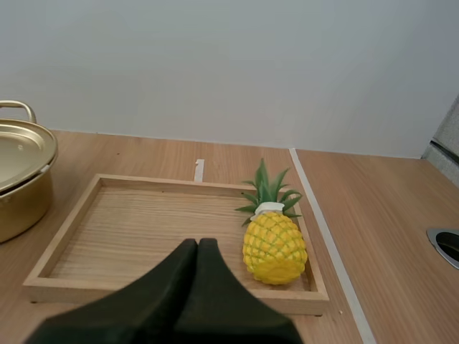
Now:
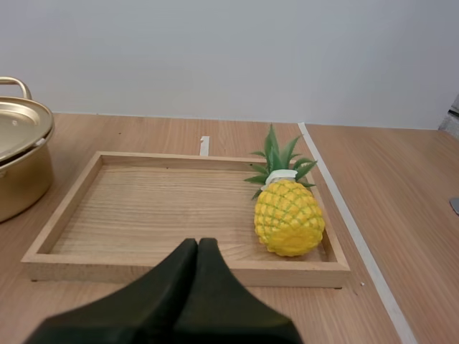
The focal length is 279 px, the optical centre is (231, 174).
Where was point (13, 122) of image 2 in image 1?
[19, 146]
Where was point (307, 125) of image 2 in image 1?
[297, 150]
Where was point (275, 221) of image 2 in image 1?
[262, 253]
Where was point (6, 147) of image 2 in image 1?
[12, 173]
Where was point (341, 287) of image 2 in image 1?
[321, 315]
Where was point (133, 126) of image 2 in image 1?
[131, 147]
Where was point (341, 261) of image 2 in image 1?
[321, 290]
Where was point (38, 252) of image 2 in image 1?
[39, 276]
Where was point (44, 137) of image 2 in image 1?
[49, 163]
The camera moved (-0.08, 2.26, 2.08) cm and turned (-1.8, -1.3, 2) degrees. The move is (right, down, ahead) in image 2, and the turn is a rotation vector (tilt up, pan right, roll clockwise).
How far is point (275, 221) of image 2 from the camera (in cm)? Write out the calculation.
In image 1: (262, 253)
Lens distortion: small
Corrected for the turn = (262, 253) rotated by (1.8, 1.3, -2) degrees = (271, 243)
Parallax in y = 243 - 221 = 22 px
Pixels from centre = 243 - 174 = 69 px
Depth = (focal length · move down - pixels from centre · move ahead) / parallax = (279 · 2.26 - 69 · 2.08) / 22 = (630.54 - 143.52) / 22 = 487.02 / 22 = 22.1 cm
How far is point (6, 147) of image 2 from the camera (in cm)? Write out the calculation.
In image 1: (12, 173)
Lens distortion: small
Corrected for the turn = (12, 173) rotated by (1.8, 1.3, -2) degrees = (22, 172)
Parallax in y = 172 - 147 = 25 px
Pixels from centre = 172 - 174 = -2 px
Depth = (focal length · move down - pixels from centre · move ahead) / parallax = (279 · 2.26 - (-2) · 2.08) / 25 = (630.54 - (-4.16)) / 25 = 634.7 / 25 = 25.4 cm
